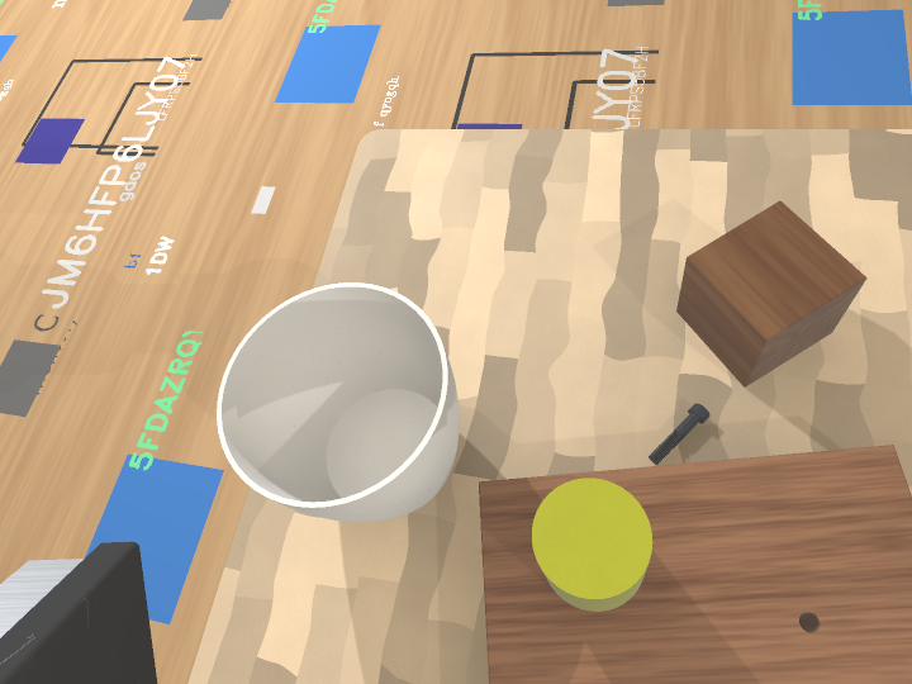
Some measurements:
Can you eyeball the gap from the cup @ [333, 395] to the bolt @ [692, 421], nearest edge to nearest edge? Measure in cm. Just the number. 7.6
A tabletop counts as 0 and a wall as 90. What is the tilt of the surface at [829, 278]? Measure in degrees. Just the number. 0
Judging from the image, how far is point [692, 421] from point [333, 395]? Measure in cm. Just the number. 14.8
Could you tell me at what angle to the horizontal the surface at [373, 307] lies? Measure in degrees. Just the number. 86
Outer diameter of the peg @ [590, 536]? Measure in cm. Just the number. 3.5
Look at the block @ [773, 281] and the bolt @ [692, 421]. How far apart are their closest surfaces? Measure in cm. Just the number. 2.0
